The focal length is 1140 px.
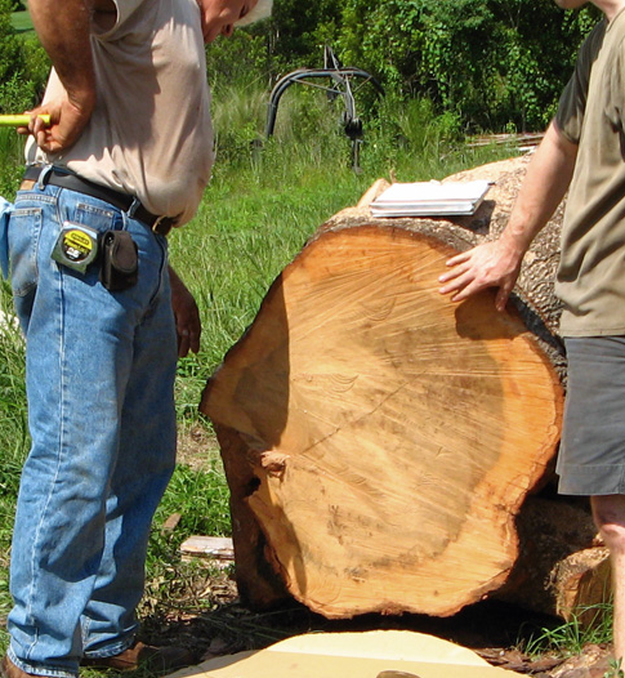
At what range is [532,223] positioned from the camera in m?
2.80

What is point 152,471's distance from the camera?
3.12 metres

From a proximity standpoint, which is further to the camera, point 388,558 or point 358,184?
point 358,184

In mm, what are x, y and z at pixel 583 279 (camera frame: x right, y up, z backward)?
(594, 131, -2487)

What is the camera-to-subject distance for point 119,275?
2692 mm

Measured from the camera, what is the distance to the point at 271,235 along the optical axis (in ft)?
24.2

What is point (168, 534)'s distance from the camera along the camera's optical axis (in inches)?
153

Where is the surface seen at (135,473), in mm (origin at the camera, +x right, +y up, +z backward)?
(-474, -362, -3093)

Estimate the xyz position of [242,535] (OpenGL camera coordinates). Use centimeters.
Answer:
(-21, -59, -346)

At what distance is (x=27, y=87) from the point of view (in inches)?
593

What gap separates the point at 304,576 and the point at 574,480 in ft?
3.72

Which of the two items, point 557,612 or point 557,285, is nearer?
point 557,285

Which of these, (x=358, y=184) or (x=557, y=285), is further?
(x=358, y=184)

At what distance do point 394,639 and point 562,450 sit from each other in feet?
3.08

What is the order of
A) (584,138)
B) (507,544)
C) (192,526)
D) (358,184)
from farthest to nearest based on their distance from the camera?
1. (358,184)
2. (192,526)
3. (507,544)
4. (584,138)

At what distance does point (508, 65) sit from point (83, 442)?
42.5 feet

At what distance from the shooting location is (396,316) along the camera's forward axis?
309 centimetres

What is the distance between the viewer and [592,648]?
310cm

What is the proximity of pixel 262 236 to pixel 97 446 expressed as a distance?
4.73 metres

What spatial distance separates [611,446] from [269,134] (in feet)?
34.2

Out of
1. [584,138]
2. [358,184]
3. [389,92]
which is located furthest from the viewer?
[389,92]

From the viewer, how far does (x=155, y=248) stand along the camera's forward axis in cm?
283

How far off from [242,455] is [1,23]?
14.0 metres
